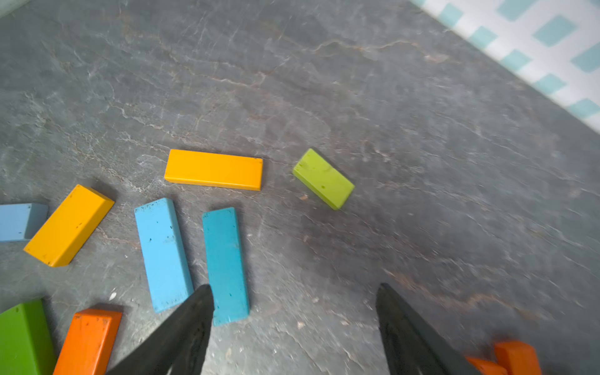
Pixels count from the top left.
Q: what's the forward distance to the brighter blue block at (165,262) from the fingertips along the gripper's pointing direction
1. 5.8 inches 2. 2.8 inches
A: 2.
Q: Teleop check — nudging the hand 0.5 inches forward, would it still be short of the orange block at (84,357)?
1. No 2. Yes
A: 2.
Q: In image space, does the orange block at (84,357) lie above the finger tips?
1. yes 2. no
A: 2.
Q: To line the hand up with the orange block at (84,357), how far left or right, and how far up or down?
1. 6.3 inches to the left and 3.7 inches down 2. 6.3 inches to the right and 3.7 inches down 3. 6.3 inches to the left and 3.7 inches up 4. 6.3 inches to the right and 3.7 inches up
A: 1.
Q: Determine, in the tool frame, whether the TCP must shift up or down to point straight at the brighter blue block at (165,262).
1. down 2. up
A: 1.
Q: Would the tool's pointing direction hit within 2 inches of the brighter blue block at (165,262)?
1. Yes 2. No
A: 2.
